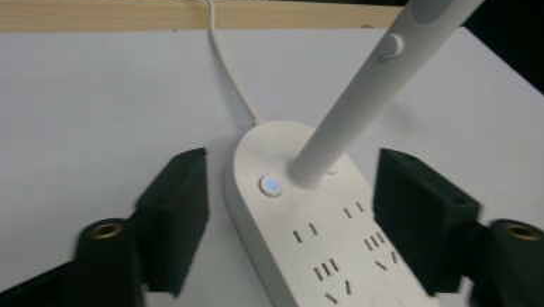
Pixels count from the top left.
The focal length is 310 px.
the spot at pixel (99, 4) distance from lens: 12.5 inches.
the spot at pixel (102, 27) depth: 11.8 inches.
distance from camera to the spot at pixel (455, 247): 2.8 inches.
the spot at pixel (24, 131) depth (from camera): 7.7 inches.
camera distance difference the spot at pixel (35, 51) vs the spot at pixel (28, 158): 1.9 inches.
